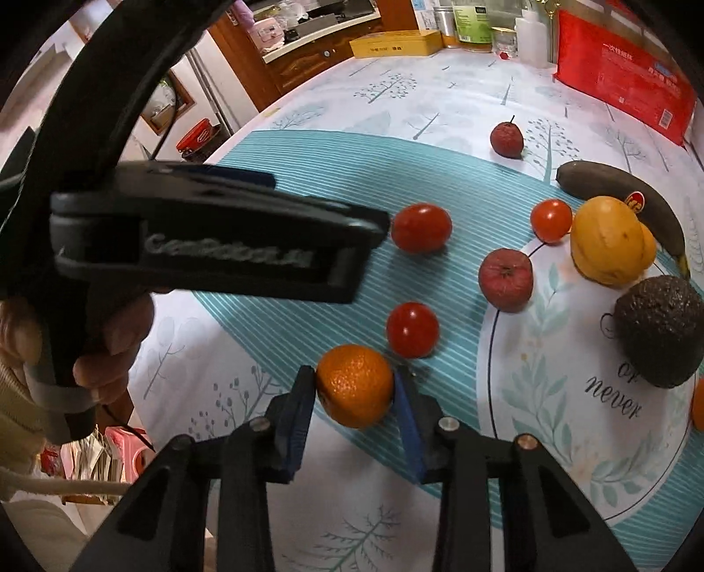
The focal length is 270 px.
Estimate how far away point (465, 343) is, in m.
0.133
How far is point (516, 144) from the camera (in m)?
0.160
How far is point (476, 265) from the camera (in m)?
0.149
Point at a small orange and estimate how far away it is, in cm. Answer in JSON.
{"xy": [355, 378], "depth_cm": 10.5}
